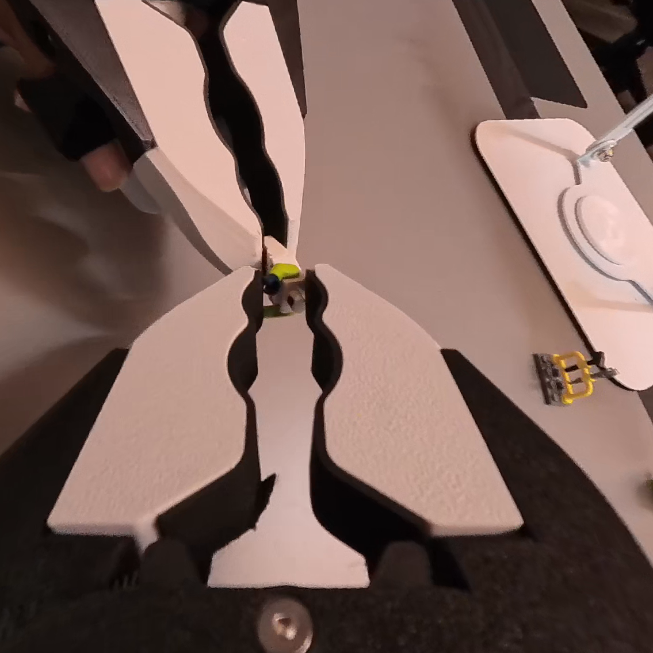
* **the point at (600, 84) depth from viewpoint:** 51.4 cm.
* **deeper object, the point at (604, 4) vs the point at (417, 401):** The point at (604, 4).
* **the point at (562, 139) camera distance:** 42.1 cm.
